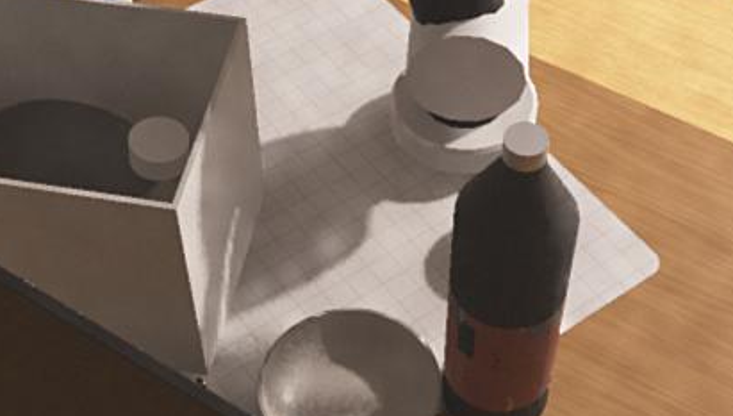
estimated depth of the spot at pixel [532, 111] (cm): 126.4
the spot at pixel [329, 313] range from camera (cm): 112.8
sensor-to-spot at pixel [535, 374] distance (cm): 102.5
camera depth of the cap located at [159, 149] (cm): 111.0
the spot at pixel [584, 102] depth (from camera) (cm): 131.9
the bowl located at [350, 384] range from camera (cm): 111.4
the spot at pixel [437, 288] camera depth (cm): 117.9
